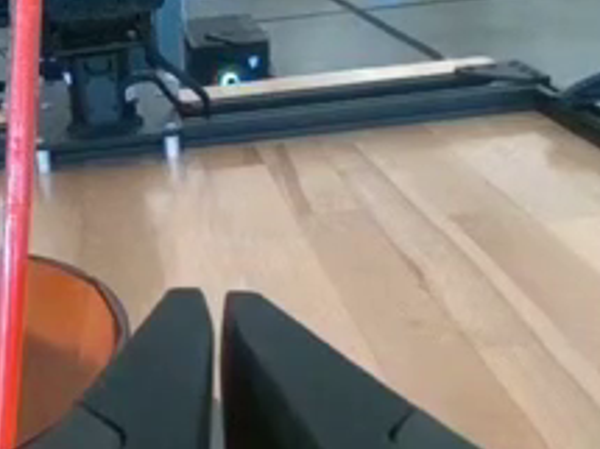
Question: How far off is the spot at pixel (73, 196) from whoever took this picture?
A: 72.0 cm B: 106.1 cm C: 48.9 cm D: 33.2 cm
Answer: A

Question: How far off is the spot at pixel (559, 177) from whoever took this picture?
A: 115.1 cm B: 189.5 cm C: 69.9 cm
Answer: C

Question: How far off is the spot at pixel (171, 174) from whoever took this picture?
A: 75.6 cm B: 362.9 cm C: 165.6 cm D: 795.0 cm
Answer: A

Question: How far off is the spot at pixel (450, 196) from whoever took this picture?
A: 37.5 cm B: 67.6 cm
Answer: B

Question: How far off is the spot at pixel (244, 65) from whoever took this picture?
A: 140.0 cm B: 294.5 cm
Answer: B

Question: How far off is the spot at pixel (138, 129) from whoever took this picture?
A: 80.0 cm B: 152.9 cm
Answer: A

